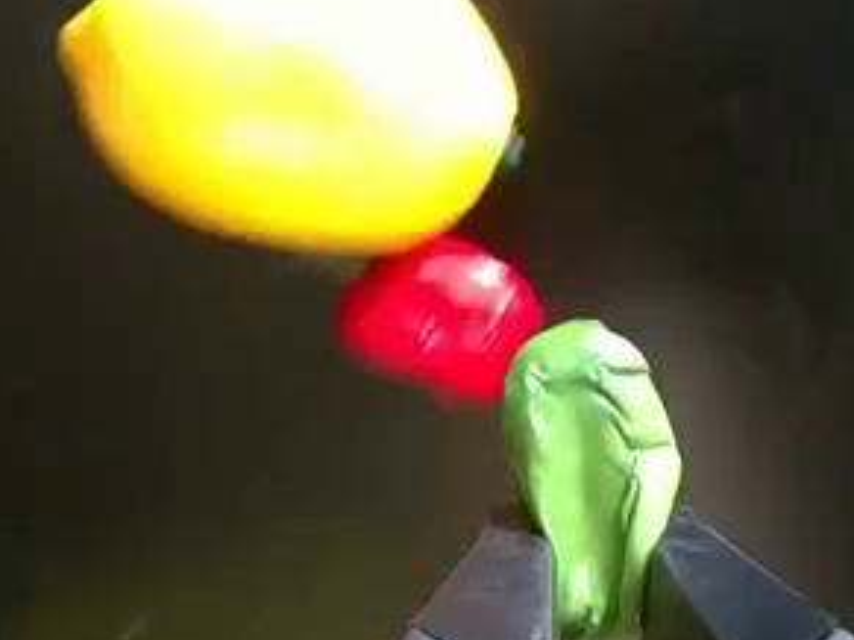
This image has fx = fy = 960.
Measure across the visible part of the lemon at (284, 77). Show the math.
Actual size ≈ 7.2 cm
Edge pixels: (63, 30), (514, 126)
Size in pixels = √((514 − 63)² + (126 − 30)²) = 461 px
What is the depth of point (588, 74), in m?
0.173
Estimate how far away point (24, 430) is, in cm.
20.4
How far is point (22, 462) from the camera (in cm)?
20.6
